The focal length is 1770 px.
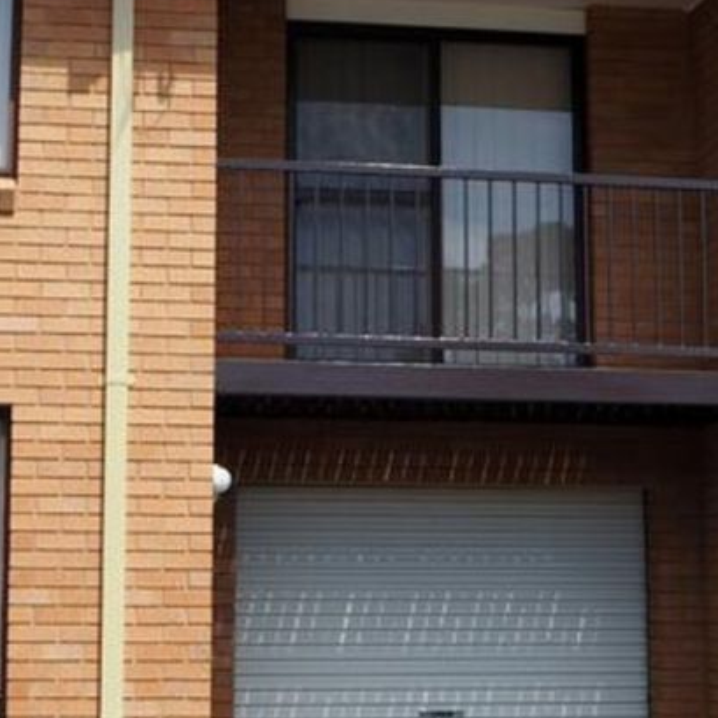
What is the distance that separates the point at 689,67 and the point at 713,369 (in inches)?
81.4

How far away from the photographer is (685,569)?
11.0 m

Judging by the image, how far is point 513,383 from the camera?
31.8 feet

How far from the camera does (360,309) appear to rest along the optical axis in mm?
10779

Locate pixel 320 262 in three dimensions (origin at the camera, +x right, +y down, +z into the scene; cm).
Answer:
(-24, -59, 1080)

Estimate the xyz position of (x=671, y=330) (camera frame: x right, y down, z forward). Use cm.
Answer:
(192, -17, 1098)

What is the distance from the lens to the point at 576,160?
11.2 meters

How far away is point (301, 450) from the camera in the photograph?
35.1ft

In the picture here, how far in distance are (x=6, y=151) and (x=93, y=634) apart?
2581 mm

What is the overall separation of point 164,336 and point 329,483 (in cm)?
203

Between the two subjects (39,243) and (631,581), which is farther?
(631,581)

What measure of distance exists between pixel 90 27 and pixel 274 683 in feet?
13.2

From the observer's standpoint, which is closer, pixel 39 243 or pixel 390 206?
pixel 39 243

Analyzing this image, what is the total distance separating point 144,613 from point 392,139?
3640mm

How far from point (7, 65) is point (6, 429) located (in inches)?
77.0

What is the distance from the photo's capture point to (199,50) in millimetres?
9488

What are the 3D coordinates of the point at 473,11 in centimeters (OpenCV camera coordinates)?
(71, -218, 1120)

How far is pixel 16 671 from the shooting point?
878 cm

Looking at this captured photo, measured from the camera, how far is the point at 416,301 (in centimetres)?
1082

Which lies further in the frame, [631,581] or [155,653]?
[631,581]

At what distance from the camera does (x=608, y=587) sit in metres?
11.1
